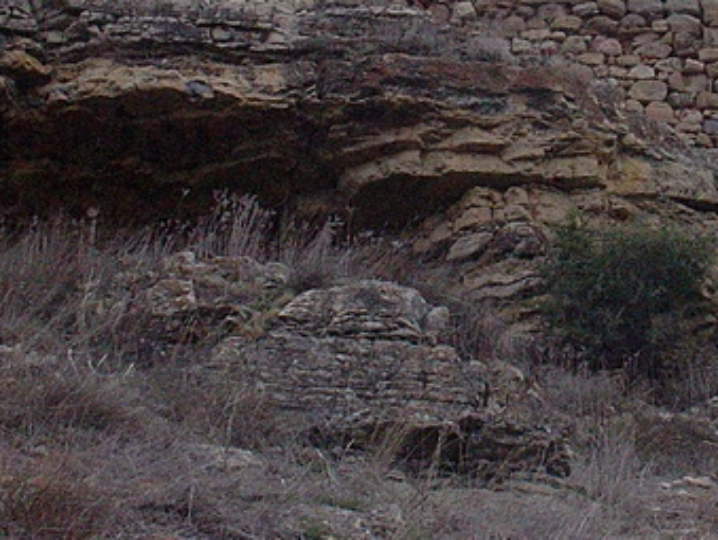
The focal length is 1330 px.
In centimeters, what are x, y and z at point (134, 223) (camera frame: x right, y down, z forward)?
(-135, -29, 834)

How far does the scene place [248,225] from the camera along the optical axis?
7822mm

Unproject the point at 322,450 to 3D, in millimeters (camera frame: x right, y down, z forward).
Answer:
(-131, 691, 5311)

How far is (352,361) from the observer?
19.0 ft

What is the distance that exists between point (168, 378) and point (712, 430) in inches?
102

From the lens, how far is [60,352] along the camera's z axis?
5681 mm

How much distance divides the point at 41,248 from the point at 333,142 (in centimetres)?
187

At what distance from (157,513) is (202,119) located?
424 centimetres

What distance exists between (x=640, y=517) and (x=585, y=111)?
13.4 feet

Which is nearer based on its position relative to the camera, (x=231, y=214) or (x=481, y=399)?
(x=481, y=399)

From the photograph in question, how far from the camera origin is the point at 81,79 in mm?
8076

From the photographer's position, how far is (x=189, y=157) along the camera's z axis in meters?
8.27

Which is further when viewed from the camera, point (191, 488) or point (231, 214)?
point (231, 214)

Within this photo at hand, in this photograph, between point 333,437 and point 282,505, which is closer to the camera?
point 282,505

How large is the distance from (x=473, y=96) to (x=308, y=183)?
3.78 ft

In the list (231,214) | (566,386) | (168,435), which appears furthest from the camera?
(231,214)

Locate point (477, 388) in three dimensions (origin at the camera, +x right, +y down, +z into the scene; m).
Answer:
(0.51, 0.51, 5.77)

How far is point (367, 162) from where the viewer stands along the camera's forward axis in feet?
26.7

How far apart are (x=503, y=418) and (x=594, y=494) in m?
0.64

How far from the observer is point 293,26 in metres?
8.57

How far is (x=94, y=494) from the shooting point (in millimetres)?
3856

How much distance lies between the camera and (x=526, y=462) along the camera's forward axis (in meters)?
5.52

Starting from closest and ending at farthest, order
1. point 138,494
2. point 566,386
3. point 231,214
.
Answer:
point 138,494 < point 566,386 < point 231,214
